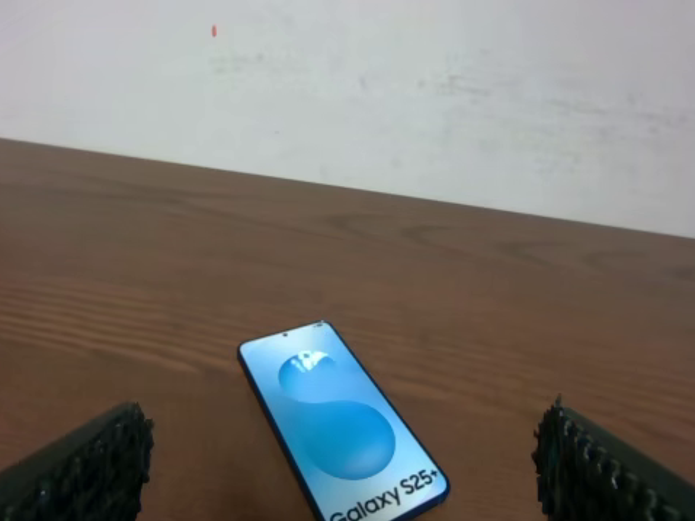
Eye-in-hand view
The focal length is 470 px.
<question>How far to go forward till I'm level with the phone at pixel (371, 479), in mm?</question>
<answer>107</answer>
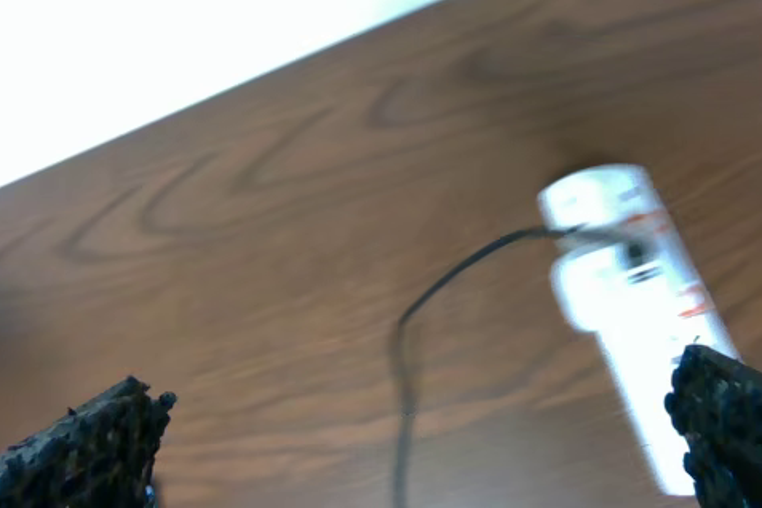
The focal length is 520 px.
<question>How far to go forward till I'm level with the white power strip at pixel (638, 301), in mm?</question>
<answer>185</answer>
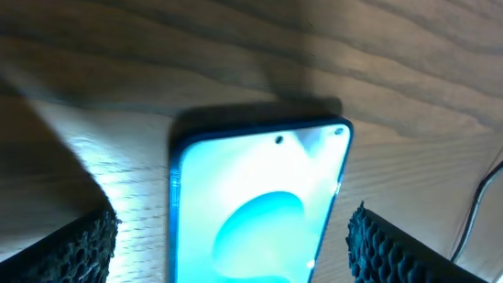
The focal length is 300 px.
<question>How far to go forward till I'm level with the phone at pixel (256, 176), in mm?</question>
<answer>16</answer>
